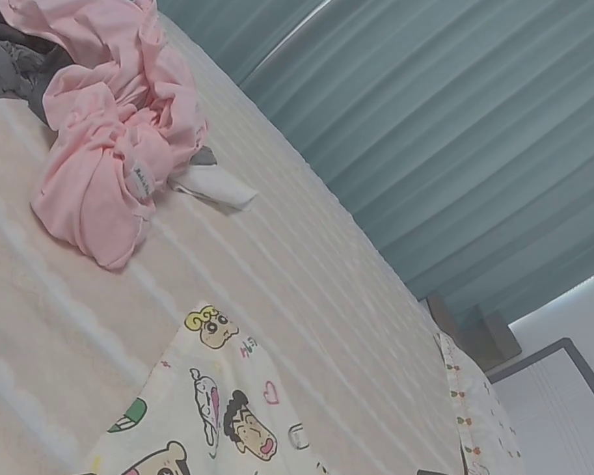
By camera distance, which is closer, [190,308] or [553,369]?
[190,308]

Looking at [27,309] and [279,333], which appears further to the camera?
[279,333]

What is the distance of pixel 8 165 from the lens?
0.760 ft

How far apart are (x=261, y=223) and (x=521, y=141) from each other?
4.213 ft

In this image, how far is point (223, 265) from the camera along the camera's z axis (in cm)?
39.0

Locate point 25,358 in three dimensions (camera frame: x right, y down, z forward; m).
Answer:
(-0.163, 0.066, 0.153)

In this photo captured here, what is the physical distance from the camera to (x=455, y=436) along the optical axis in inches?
26.41

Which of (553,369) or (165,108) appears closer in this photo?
(165,108)

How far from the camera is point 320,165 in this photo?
146.4cm

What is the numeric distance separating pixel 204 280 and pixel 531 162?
1493 mm

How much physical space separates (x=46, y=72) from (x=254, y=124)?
0.699 meters

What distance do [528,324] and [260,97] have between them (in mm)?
1571

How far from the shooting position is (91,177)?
0.223m

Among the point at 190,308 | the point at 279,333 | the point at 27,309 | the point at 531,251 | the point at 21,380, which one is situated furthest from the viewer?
the point at 531,251

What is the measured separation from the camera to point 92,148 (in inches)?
9.02

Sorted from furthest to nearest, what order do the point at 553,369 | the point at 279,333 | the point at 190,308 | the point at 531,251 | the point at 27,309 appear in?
the point at 531,251 > the point at 553,369 > the point at 279,333 > the point at 190,308 > the point at 27,309

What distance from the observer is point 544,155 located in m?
1.277

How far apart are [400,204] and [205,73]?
0.932 meters

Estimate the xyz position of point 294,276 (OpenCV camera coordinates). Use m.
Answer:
(-0.004, 0.060, 0.522)

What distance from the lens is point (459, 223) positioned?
144.5 cm

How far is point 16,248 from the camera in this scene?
0.194 meters

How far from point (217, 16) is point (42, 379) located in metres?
1.577

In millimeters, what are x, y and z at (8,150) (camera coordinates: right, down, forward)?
(-253, -93, 241)
